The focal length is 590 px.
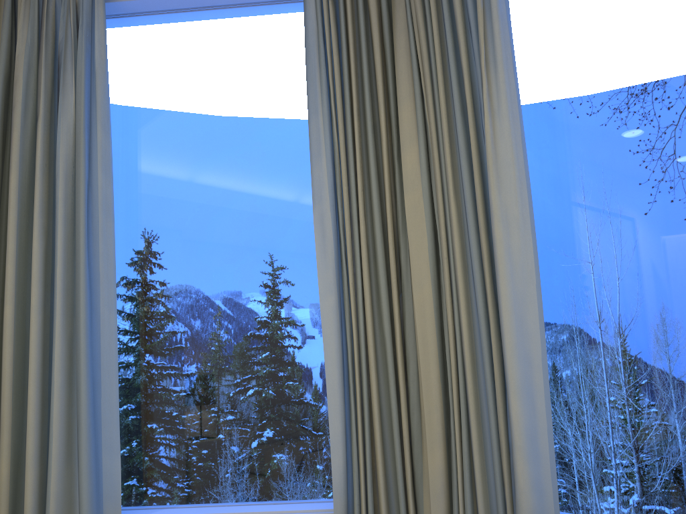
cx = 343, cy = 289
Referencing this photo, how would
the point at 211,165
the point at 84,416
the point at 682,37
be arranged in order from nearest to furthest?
the point at 682,37 → the point at 84,416 → the point at 211,165

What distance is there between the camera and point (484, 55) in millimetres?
1348

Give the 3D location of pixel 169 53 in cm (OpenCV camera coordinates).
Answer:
(-52, -70, 178)

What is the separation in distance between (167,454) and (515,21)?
4.73 ft

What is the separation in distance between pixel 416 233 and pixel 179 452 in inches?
34.2

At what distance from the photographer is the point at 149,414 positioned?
1638mm

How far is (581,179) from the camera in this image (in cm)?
131

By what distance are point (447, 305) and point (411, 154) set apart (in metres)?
0.40

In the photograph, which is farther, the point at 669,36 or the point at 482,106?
the point at 482,106

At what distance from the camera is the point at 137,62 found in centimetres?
178

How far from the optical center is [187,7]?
1.78 meters

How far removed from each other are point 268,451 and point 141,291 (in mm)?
577

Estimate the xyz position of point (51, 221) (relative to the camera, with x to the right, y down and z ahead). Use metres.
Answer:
(-0.78, -0.18, 1.59)

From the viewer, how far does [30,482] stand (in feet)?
4.78

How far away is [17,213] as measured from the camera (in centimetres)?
157

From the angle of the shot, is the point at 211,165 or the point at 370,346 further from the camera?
the point at 211,165

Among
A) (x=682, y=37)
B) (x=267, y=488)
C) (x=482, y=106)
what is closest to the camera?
(x=682, y=37)

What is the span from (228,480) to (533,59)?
1.32m

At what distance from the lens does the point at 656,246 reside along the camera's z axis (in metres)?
1.18

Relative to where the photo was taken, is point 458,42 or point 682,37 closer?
point 682,37

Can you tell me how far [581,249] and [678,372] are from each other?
12.5 inches

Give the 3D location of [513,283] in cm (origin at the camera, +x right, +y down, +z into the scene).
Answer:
(37, -1, 128)

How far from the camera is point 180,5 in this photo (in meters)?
1.77
